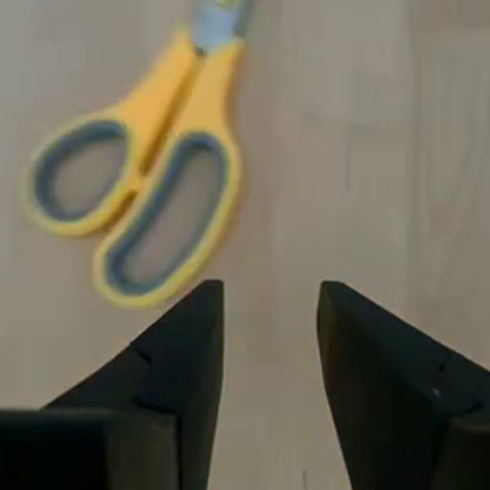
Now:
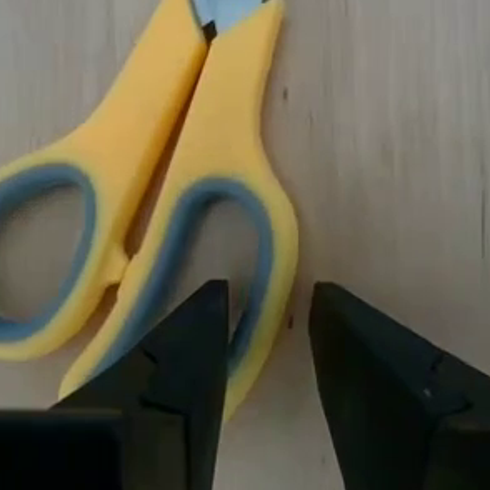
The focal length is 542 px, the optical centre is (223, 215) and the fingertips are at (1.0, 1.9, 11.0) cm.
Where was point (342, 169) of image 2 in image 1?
[270, 136]
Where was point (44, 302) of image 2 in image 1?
[90, 199]
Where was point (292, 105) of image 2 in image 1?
[244, 101]
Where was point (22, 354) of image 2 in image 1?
[73, 230]
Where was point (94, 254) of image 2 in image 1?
[124, 173]
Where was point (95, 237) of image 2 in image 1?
[126, 162]
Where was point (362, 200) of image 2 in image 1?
[280, 154]
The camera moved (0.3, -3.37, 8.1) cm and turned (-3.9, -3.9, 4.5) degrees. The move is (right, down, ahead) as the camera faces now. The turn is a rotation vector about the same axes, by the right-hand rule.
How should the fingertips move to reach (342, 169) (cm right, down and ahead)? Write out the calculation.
Same point in image 1: (270, 136)
Lens distortion: small
Corrected for the turn = (270, 136) rotated by (3.9, 3.9, -4.5) degrees = (300, 92)
Disparity in y = 92 - 169 = -77 px
Pixels from centre = 92 - 215 = -123 px
Depth = (focal length * move down - pixels from centre * move ahead) / disparity = (542 * (-3.37) - (-123) * 8.1) / (-77) = (-1826.54 - (-996.3)) / (-77) = -830.24 / (-77) = 10.8 cm
Right of the camera = (x - centre x) * depth / focal length = (342 - 223) * 10.8 / 542 = 2.4 cm
Down from the camera = (y - centre y) * depth / focal length = (169 - 215) * 10.8 / 542 = -0.9 cm
From the fingertips = (right, down, depth) - fingertips = (2.4, -0.9, 10.8) - (1.0, 1.9, 11.0) = (1.4, -2.8, -0.2) cm
If I closed now, would that point be between the fingertips? no
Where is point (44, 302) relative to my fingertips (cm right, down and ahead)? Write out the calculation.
Same point in image 1: (90, 199)
Lens distortion: small
Corrected for the turn = (90, 199) rotated by (3.9, 3.9, -4.5) degrees = (126, 171)
Disparity in y = 171 - 302 = -131 px
Pixels from centre = 171 - 215 = -44 px
Depth = (focal length * move down - pixels from centre * move ahead) / disparity = (542 * (-3.37) - (-44) * 8.1) / (-131) = (-1826.54 - (-356.4)) / (-131) = -1470.14 / (-131) = 11.2 cm
Right of the camera = (x - centre x) * depth / focal length = (44 - 223) * 11.2 / 542 = -3.7 cm
Down from the camera = (y - centre y) * depth / focal length = (302 - 215) * 11.2 / 542 = 1.8 cm
From the fingertips = (right, down, depth) - fingertips = (-3.7, 1.8, 11.2) - (1.0, 1.9, 11.0) = (-4.7, -0.1, 0.2) cm
If I closed now, would that point be between the fingertips? maybe
